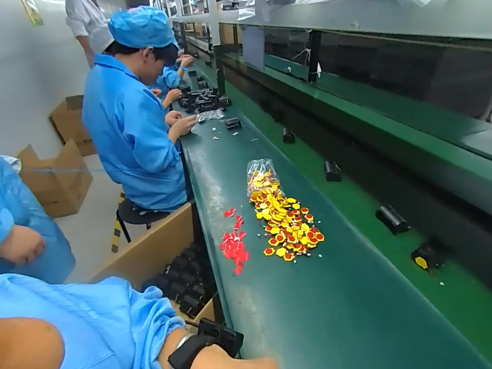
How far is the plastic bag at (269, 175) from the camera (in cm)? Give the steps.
Edges: (251, 160), (251, 197)
True span: about 11.6 cm
Apparent span = 197 - 160 = 37 px
Focal length: about 240 px
Depth = focal length * true span / apparent span = 240 * 11.6 / 37 = 75.2 cm
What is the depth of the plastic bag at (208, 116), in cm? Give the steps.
Edges: (197, 118), (224, 112)
True span: about 14.7 cm
Apparent span = sqrt((224 - 197)^2 + (118 - 112)^2) = 28 px
Depth = focal length * true span / apparent span = 240 * 14.7 / 28 = 126.0 cm
